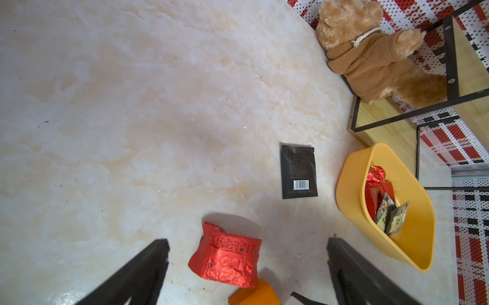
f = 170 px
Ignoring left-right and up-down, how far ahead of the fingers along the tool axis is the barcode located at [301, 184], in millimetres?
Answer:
Looks like 190 millimetres.
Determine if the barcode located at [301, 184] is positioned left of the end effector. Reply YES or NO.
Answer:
NO.
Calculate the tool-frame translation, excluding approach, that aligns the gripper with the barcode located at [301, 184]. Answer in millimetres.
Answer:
It's 100 millimetres to the right and 105 millimetres down.
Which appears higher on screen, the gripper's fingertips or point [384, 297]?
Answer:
In the image, the gripper's fingertips appear higher than point [384, 297].
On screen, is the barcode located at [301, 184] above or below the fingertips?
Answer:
In the picture, the barcode located at [301, 184] is above the fingertips.
